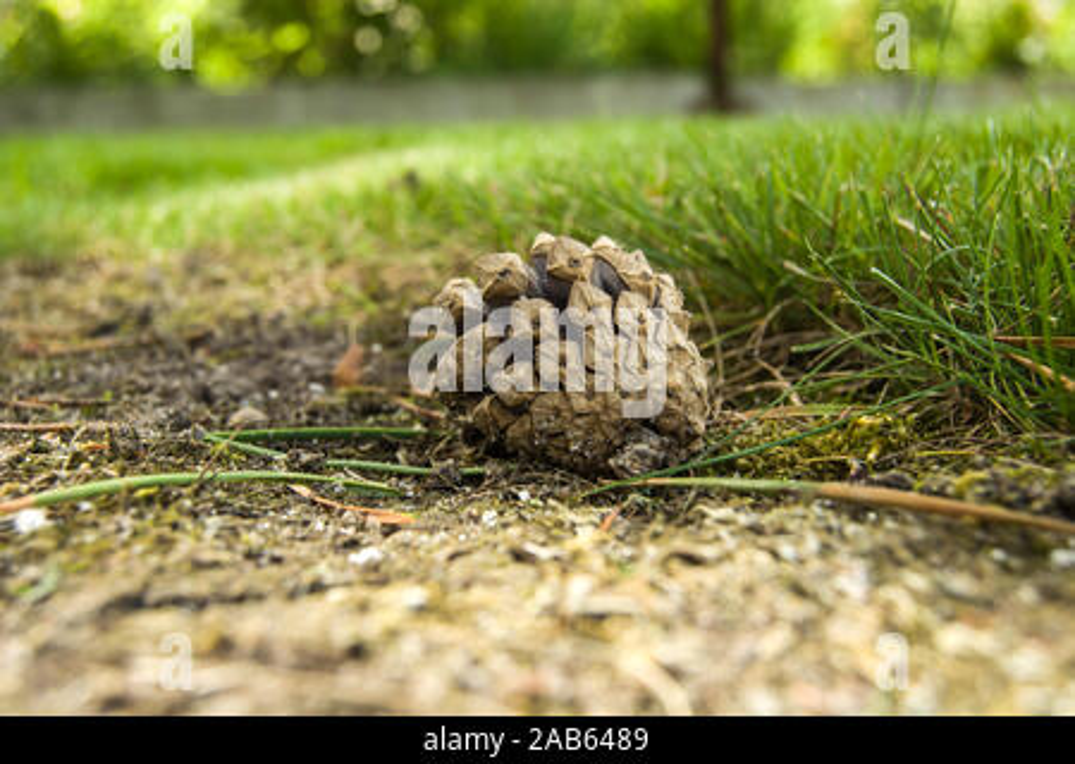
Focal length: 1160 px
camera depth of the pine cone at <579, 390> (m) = 0.199
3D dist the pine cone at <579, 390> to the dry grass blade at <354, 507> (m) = 0.043
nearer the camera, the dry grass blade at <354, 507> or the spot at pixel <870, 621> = spot at pixel <870, 621>
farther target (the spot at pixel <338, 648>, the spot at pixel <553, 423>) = spot at pixel <553, 423>
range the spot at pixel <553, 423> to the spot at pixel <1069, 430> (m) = 0.085
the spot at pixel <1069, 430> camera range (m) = 0.188
